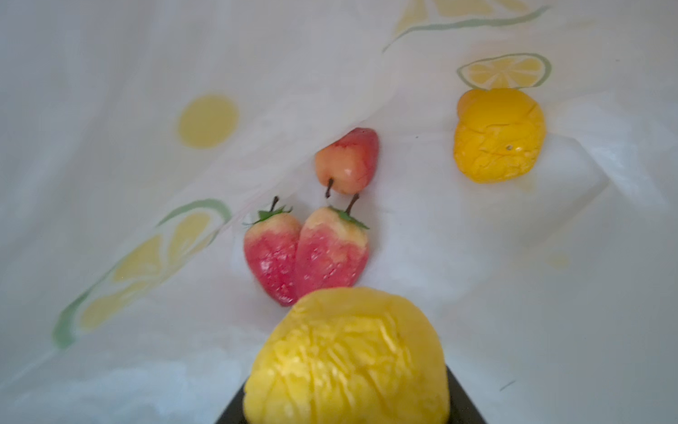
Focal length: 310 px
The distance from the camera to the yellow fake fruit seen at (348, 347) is 7.1 centimeters.
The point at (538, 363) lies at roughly 18.7 centimeters from the camera.
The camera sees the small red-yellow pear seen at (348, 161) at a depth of 25.1 centimeters.
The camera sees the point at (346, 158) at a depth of 25.2 centimeters.
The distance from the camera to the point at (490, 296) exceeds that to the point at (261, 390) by 14.1 centimeters.
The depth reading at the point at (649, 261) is 18.5 centimeters.
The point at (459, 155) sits 22.8 centimeters from the camera.
